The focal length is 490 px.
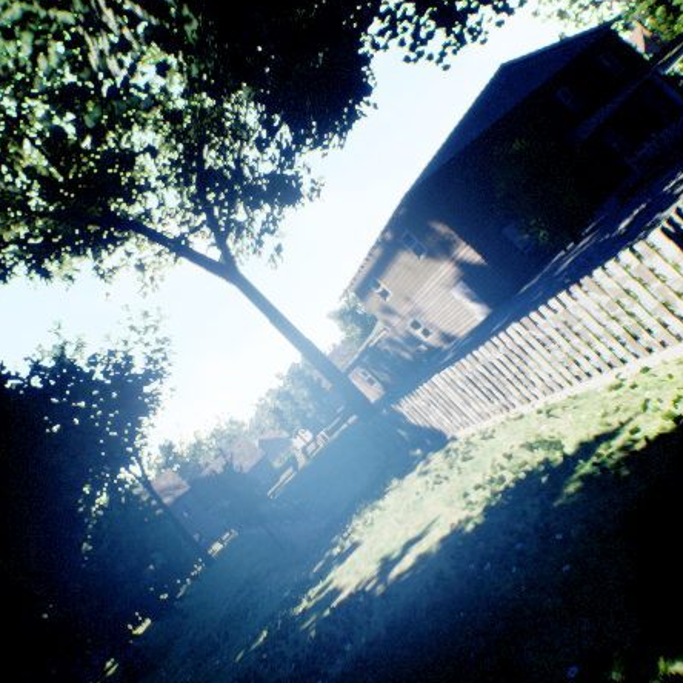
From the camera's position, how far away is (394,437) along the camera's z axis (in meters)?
12.9

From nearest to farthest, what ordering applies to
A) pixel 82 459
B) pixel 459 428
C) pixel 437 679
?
1. pixel 437 679
2. pixel 459 428
3. pixel 82 459

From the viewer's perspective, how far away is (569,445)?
242 inches

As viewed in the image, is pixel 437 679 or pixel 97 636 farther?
pixel 97 636

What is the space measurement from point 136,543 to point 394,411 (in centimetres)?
1608

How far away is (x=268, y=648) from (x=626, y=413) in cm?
688

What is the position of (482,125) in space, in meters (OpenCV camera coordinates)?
(7.26, -11.26, 27.80)

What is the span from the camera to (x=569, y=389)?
7.57m

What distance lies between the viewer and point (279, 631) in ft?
28.1

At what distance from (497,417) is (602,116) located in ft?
79.6

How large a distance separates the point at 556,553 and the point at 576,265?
48.2 ft

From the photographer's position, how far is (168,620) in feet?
87.2

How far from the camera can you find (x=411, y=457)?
40.3ft

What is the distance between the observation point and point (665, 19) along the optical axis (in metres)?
54.4

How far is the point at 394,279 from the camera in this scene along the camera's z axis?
97.8 ft

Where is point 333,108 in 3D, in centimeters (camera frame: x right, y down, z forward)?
(-35, -715, 1589)

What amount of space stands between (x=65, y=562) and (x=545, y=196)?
26.7 metres

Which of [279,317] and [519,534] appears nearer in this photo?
[519,534]

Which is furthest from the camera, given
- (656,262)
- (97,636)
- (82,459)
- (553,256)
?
(553,256)

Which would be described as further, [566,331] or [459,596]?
[566,331]

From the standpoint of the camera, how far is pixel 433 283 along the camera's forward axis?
91.2ft

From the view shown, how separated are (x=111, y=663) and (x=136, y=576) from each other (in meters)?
14.4

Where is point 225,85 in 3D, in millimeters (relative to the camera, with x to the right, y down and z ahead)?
(-4105, -8807, 17431)
